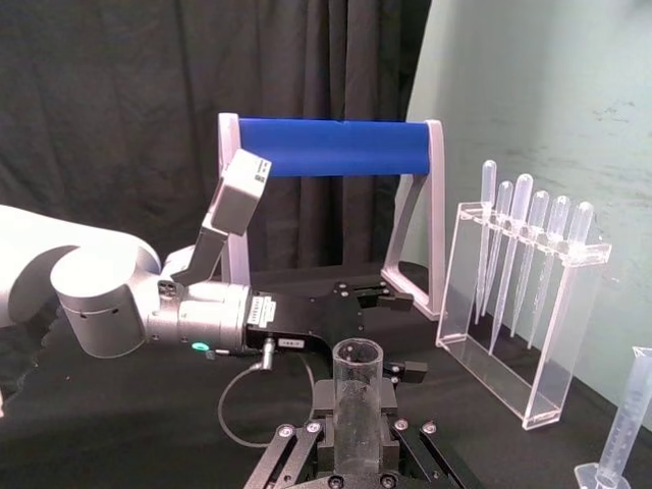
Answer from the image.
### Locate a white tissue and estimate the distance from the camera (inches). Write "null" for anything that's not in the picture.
null

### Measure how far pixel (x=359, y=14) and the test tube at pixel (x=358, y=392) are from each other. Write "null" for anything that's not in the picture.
about 32.6 inches

